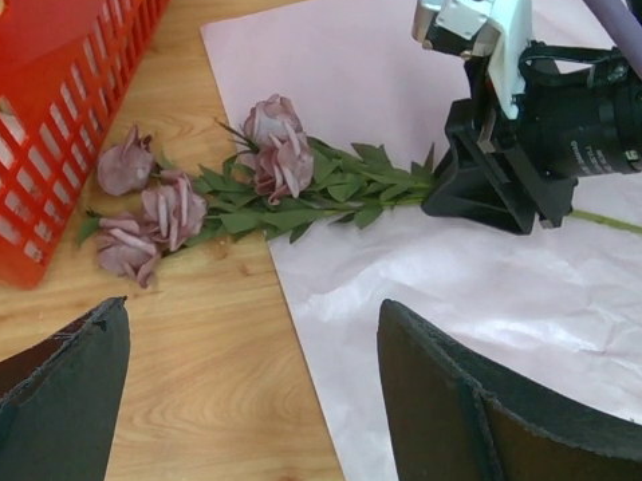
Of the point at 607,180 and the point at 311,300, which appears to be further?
the point at 607,180

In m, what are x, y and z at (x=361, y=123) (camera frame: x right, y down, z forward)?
(0.029, -0.089, 0.450)

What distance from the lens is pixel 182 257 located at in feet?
1.304

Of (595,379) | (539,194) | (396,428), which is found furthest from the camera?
(595,379)

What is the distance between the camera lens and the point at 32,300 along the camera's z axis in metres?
0.374

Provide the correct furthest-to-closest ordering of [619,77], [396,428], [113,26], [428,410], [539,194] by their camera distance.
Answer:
[113,26], [539,194], [619,77], [396,428], [428,410]

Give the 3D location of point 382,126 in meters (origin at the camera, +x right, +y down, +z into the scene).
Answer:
(0.045, -0.087, 0.451)

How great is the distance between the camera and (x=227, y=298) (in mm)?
390

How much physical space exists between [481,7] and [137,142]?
23.5 cm

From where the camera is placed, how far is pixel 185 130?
1.423 ft

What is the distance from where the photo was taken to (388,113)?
0.455 m

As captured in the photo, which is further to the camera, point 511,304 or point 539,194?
point 511,304

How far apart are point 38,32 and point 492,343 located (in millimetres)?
328

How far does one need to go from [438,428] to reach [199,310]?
0.302 metres

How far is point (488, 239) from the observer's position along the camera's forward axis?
0.423m

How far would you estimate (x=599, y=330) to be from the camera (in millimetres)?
406

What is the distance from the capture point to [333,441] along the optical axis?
36.4 centimetres

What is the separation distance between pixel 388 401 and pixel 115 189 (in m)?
0.304

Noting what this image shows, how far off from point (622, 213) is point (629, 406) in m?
0.138

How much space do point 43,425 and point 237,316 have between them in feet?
0.996

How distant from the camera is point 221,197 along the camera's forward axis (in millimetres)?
396

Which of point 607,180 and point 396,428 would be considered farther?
point 607,180

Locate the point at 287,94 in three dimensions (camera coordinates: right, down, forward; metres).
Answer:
(-0.028, -0.115, 0.455)
